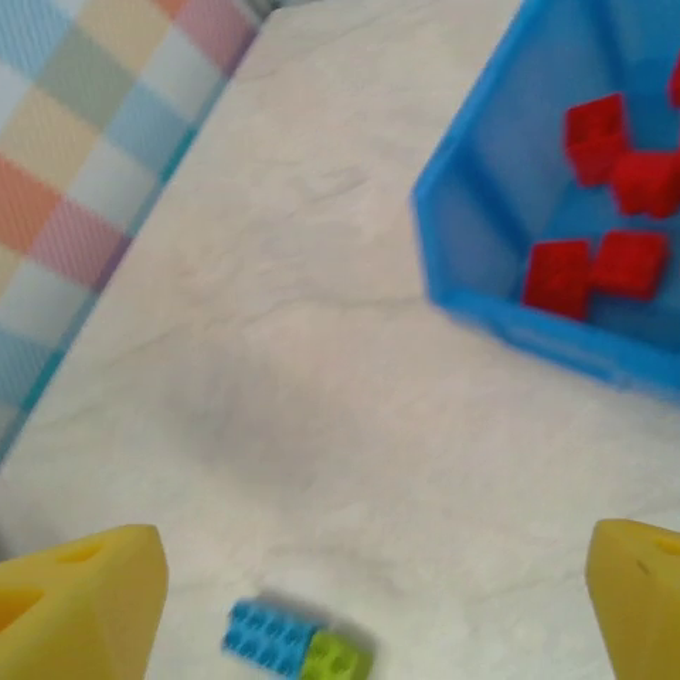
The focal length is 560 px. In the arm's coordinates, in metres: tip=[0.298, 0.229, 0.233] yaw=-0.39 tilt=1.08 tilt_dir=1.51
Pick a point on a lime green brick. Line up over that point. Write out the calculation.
Lime green brick: pixel (333, 658)
Spot straight below the gripper: (621, 622)
Gap right in the picture ≈ -0.149 m
Gap up in the picture ≈ -0.013 m
Picture right, in the arm's axes = (cos(yaw), sin(yaw)) = (cos(-0.39), sin(-0.39)) = (0.925, -0.380)
Picture up, in the arm's axes = (-sin(yaw), cos(yaw)) = (0.380, 0.925)
Move = gap right · picture right + gap up · picture up = -0.149 · (0.925, -0.380) + (-0.013) · (0.380, 0.925) = (-0.143, 0.045) m
New position = tip + move = (0.298, 0.229) + (-0.143, 0.045) = (0.155, 0.274) m
Distance to move = √((-0.143)² + 0.045²) = 0.150 m
Lined up already (within 0.02 m)? 0.150 ≥ 0.02, so no
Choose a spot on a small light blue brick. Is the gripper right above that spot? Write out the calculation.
Small light blue brick: pixel (267, 636)
Spot straight below the gripper: (621, 622)
Gap right in the picture ≈ -0.197 m
Gap up in the picture ≈ -0.001 m
Picture right, in the arm's axes = (cos(yaw), sin(yaw)) = (cos(-0.39), sin(-0.39)) = (0.925, -0.380)
Picture up, in the arm's axes = (-sin(yaw), cos(yaw)) = (0.380, 0.925)
Move = gap right · picture right + gap up · picture up = -0.197 · (0.925, -0.380) + (-0.001) · (0.380, 0.925) = (-0.183, 0.074) m
New position = tip + move = (0.298, 0.229) + (-0.183, 0.074) = (0.115, 0.303) m
Distance to move = √((-0.183)² + 0.074²) = 0.197 m
Lined up (within 0.02 m)? 0.197 ≥ 0.02, so no
